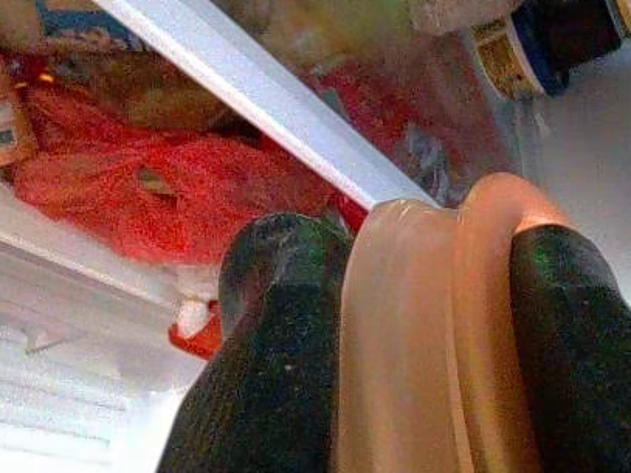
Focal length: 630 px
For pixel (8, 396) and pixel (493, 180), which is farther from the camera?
pixel (8, 396)
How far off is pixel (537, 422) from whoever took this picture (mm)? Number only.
65
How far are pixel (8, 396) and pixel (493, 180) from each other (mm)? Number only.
668
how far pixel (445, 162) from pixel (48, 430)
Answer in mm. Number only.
491
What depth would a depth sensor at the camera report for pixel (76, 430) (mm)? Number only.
699
